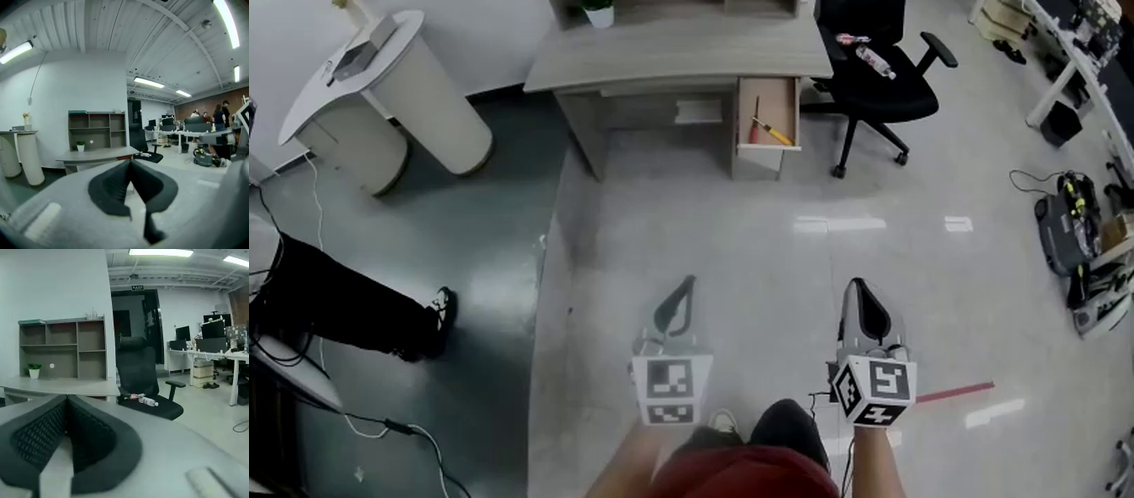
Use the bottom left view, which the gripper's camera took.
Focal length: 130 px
Q: Measure the surface at (4, 250) to the desk at (53, 388), straight line. (in centimetres) Roughly is fine.
A: Around 202 centimetres.
Q: What's the depth of the desk at (53, 388) in this frame? (in centimetres) Roughly is fine.
A: Around 89 centimetres.
Q: Camera distance of the surface at (4, 250)? (in centimetres) Roughly is fine.
A: Around 65 centimetres.
